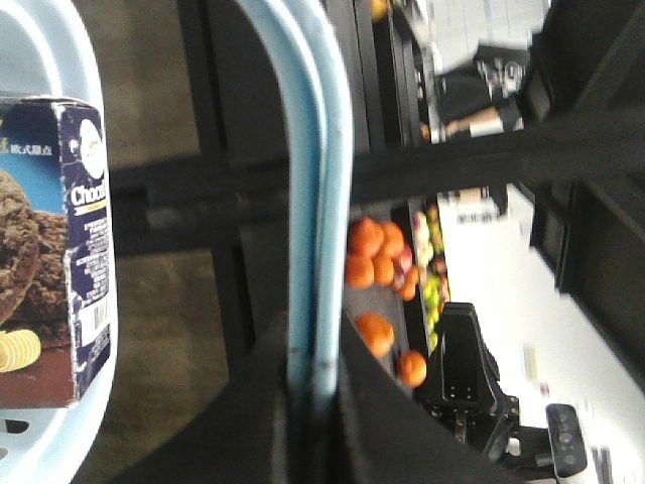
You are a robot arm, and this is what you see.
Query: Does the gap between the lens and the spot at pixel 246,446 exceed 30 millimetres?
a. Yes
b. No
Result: a
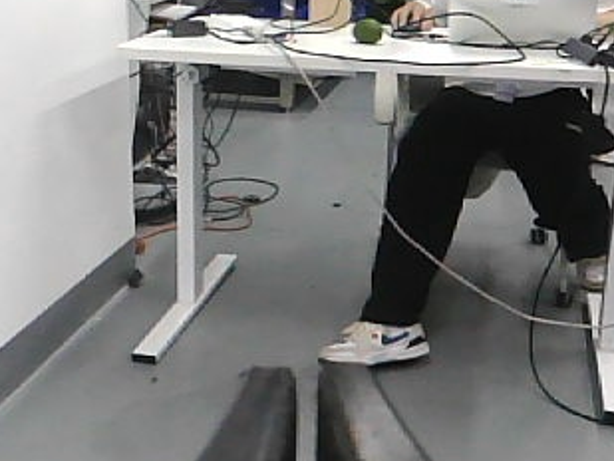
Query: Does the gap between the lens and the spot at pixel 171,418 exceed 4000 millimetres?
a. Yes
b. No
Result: b
